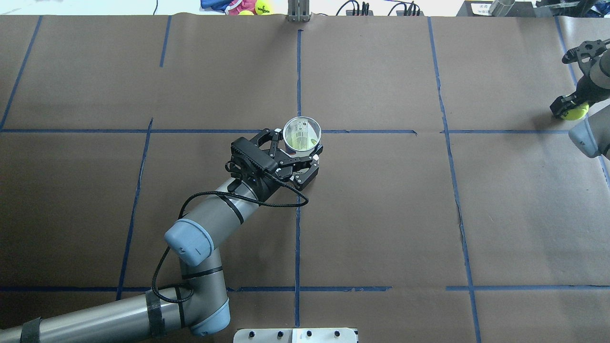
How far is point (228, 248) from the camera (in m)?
0.79
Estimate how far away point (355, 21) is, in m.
1.03
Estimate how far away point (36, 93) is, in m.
0.93
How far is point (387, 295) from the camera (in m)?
0.76
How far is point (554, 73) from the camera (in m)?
0.97
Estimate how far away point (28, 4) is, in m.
1.18
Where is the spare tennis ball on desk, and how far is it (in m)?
(261, 7), 1.120 m
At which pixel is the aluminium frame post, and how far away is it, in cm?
(298, 11), 99.3 cm
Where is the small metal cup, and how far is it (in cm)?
(497, 9), 107.7 cm
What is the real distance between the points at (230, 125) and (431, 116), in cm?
55.0
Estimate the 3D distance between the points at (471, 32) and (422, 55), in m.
0.19
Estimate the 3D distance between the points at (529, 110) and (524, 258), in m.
0.41
